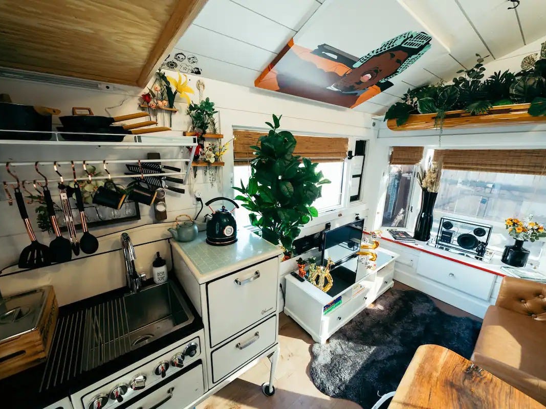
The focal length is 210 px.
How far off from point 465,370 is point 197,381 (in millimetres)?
1371

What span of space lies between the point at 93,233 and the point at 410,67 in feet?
8.82

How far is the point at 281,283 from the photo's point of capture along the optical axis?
2236 mm

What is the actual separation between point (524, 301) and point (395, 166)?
1909 mm

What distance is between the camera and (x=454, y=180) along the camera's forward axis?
2743 millimetres

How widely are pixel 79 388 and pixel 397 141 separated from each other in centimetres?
346

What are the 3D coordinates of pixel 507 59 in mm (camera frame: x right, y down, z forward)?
(2227, -1381, 2024)

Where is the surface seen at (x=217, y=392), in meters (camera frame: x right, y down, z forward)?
(-0.41, 1.39, 1.54)

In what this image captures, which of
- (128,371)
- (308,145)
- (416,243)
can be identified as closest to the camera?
(128,371)

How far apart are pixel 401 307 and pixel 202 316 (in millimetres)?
2384

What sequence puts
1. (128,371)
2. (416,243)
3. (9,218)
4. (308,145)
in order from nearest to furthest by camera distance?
(128,371) → (9,218) → (308,145) → (416,243)

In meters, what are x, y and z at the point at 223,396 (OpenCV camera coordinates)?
(-0.36, 1.38, 1.51)

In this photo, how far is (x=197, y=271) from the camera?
1.01 meters

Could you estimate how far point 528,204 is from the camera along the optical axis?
2327 millimetres

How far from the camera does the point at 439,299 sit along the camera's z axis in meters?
2.58

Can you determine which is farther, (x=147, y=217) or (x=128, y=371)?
(x=147, y=217)

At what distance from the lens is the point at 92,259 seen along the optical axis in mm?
1166

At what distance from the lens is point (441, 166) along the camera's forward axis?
2677 mm

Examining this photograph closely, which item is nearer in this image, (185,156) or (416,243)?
(185,156)

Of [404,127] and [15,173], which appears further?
[404,127]

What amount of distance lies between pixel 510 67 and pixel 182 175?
10.2 feet

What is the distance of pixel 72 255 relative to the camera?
114cm

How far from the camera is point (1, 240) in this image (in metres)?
1.00
